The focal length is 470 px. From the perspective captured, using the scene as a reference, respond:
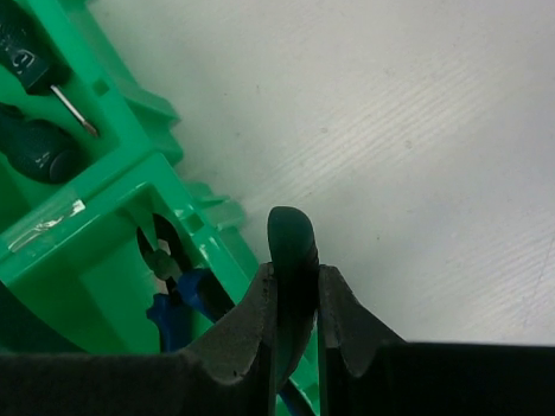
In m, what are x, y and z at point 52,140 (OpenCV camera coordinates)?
(-0.121, -0.037, 0.258)

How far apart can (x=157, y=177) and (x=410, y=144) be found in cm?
14.3

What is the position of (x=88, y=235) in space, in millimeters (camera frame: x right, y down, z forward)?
(-87, 13, 219)

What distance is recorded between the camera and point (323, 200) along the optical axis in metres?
0.271

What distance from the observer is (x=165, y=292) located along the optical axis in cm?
26.3

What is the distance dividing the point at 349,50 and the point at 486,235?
0.132 meters

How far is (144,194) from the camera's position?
0.708ft

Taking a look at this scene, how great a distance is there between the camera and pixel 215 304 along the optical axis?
0.239 m

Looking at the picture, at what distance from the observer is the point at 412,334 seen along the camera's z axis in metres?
0.266

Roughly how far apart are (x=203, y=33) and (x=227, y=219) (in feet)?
0.399

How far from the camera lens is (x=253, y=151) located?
0.276 metres

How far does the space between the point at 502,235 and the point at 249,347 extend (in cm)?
21.7

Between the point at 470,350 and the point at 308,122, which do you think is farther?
the point at 308,122

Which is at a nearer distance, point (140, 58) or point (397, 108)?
point (397, 108)

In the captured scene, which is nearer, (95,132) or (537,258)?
(537,258)

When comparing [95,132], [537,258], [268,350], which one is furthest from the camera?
[95,132]

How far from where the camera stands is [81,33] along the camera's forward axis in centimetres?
20.6

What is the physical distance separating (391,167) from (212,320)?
0.130m

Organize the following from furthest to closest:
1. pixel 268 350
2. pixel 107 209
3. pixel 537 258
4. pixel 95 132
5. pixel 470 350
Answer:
pixel 95 132 → pixel 537 258 → pixel 107 209 → pixel 268 350 → pixel 470 350

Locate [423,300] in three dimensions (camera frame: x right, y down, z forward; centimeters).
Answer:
(8.4, 5.3, 26.4)

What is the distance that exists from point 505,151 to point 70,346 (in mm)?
235

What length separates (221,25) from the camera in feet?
0.909

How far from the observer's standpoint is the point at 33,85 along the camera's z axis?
264mm
